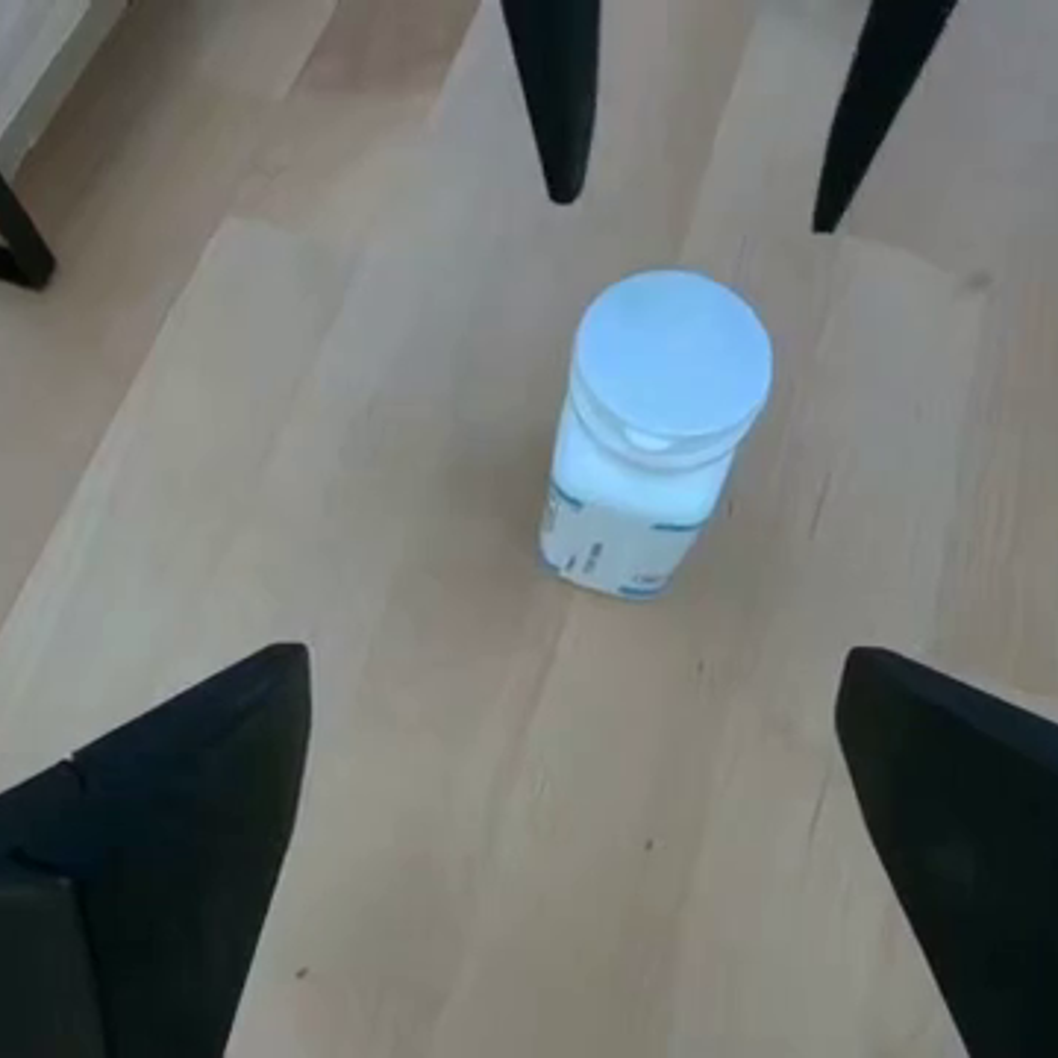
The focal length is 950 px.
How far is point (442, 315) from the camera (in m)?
0.29
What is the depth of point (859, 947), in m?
0.23
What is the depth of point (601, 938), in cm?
22.6
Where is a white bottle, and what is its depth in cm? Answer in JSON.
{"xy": [671, 357], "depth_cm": 18.7}
